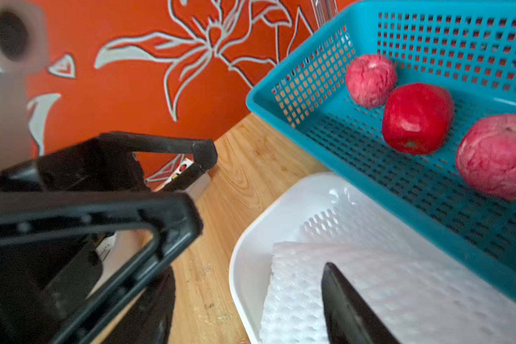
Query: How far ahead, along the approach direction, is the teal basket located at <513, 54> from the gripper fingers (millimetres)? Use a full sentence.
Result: For the fingertips to be even with the teal basket located at <513, 54>, the arm must advance 220 millimetres.
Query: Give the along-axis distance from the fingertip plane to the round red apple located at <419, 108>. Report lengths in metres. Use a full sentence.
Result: The approach depth from the fingertips to the round red apple located at <419, 108> is about 0.191 metres.
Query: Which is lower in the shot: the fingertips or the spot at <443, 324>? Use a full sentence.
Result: The spot at <443, 324> is lower in the shot.
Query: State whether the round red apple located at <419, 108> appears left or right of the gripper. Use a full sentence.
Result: The round red apple located at <419, 108> lies to the gripper's right.
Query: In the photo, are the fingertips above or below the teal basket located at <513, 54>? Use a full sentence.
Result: In the photo, the fingertips are below the teal basket located at <513, 54>.
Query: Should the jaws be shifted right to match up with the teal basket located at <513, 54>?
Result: yes
